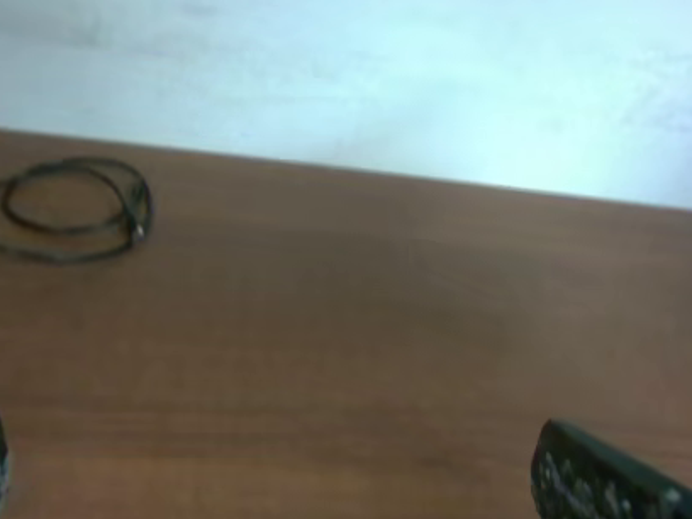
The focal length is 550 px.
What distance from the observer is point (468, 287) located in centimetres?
57.3

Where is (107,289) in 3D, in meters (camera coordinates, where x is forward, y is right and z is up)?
(0.455, -0.205, -0.026)

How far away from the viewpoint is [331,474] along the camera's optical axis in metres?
0.372

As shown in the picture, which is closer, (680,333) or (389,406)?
(389,406)

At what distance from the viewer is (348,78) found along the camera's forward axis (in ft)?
2.128

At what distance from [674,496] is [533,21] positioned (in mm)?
659

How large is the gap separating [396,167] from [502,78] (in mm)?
163

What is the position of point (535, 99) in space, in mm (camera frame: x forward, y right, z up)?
(696, 228, 196)

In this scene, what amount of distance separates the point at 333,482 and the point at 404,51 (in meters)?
0.477

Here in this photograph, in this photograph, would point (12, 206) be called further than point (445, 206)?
No

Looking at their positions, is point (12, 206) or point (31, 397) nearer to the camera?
point (31, 397)

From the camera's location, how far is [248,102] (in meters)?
0.649

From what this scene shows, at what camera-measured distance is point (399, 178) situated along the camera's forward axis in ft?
2.387

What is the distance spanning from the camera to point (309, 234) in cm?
58.5

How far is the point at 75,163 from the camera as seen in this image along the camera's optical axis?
0.593m

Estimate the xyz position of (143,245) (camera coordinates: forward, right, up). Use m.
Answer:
(0.510, -0.194, 0.014)

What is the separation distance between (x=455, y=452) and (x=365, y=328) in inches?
5.04

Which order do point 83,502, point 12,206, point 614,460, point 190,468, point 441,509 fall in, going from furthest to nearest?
point 12,206, point 441,509, point 190,468, point 83,502, point 614,460

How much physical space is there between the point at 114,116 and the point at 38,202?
164 millimetres

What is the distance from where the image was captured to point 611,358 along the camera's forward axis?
533mm

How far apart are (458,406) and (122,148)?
48.1cm

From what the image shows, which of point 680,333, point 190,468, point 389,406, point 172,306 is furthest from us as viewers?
point 680,333

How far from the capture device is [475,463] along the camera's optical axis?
40.7 cm
